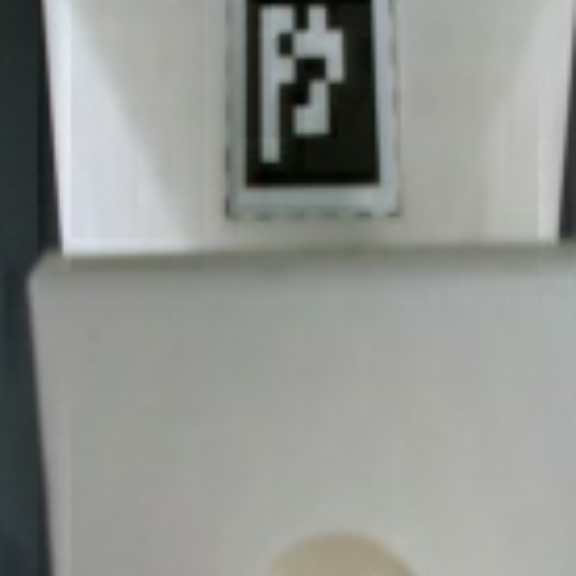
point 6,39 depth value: 118 mm
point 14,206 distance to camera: 123 mm
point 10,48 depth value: 118 mm
